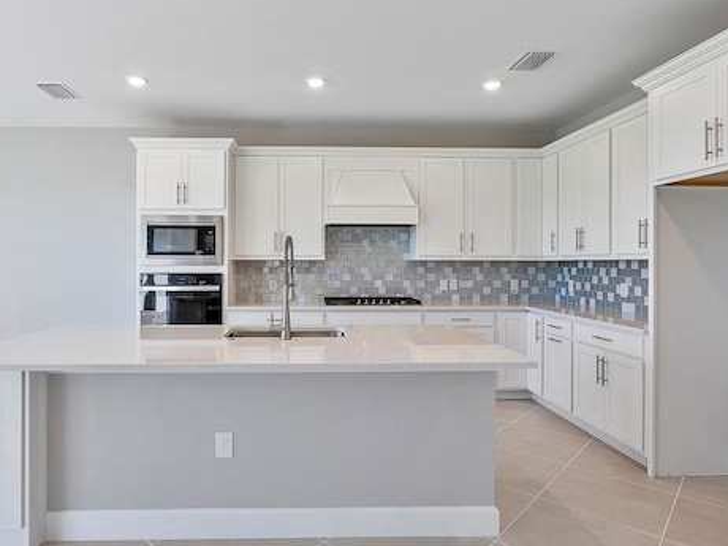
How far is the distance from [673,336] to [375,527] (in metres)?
2.16

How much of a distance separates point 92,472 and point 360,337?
1.45 metres

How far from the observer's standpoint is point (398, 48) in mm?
3109

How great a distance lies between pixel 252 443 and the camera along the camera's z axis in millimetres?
2275

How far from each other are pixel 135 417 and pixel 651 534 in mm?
2544

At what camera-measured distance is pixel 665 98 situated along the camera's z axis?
10.0 feet

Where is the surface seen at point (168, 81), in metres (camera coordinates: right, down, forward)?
(-1.49, -1.45, 3.51)

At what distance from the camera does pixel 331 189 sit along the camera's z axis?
4.58 m

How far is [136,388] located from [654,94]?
341 cm

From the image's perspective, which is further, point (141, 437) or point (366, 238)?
point (366, 238)

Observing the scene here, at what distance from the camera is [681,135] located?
2.94 m

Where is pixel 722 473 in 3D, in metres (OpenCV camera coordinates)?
(2.18, 1.23, 3.24)

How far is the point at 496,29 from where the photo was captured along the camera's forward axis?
2.92 meters

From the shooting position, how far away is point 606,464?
3.37 meters

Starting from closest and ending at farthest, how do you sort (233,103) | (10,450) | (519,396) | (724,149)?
1. (10,450)
2. (724,149)
3. (233,103)
4. (519,396)

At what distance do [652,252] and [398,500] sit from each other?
2.15 metres

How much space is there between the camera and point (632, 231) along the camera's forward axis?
3636 millimetres

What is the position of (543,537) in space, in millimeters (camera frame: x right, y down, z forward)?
(842, 1259, 2432)

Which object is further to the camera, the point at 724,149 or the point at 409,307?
the point at 409,307

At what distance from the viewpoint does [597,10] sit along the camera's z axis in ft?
9.06

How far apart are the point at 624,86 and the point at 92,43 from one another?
12.7 feet

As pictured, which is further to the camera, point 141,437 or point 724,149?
point 724,149

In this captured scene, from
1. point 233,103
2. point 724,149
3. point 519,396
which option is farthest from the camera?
point 519,396
